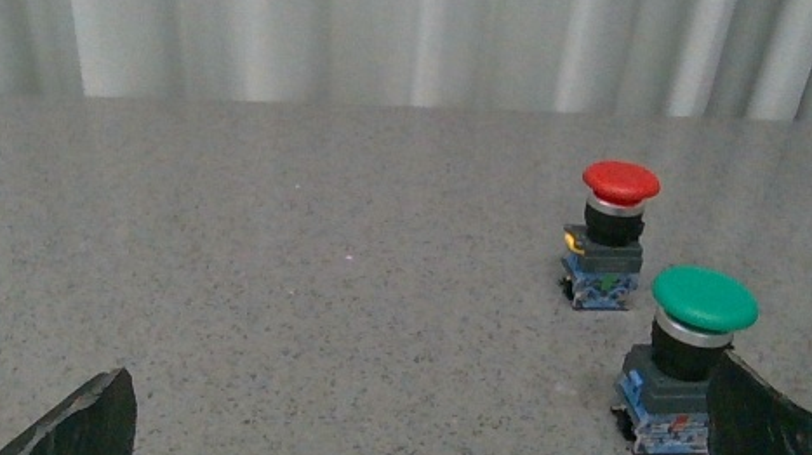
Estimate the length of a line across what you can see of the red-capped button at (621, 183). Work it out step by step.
Real span ≈ 3.6 cm
Endpoints: (583, 174), (655, 192)
Apparent span = √((655 − 583)² + (192 − 174)²) = 74 px
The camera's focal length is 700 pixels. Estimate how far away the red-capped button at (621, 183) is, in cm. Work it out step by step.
Depth = focal length × real span ÷ apparent span = 700 × 3.6 ÷ 74 = 34.1 cm
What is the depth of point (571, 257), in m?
0.385
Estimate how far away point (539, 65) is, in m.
0.662
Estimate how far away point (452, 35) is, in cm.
64.8
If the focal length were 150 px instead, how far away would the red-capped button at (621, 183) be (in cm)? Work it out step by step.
Depth = focal length × real span ÷ apparent span = 150 × 3.6 ÷ 74 = 7.3 cm
